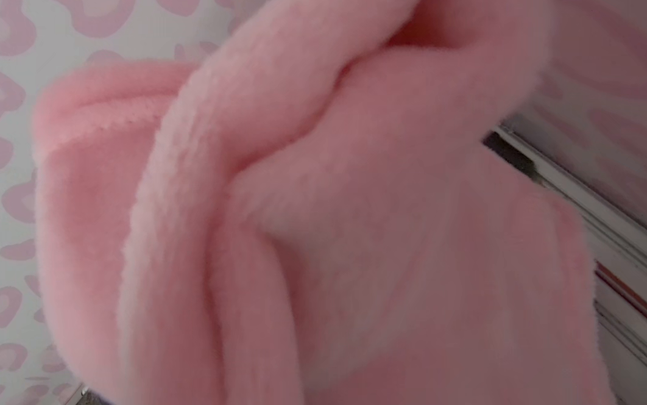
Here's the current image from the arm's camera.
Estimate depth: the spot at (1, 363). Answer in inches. 18.7 inches
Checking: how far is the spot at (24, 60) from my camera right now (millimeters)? 272 millimeters
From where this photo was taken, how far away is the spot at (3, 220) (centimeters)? 34.9 centimeters
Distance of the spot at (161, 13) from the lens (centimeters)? 31.3 centimeters
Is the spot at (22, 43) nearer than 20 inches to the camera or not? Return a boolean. true
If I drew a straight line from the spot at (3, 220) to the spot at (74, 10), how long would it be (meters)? 0.216 meters
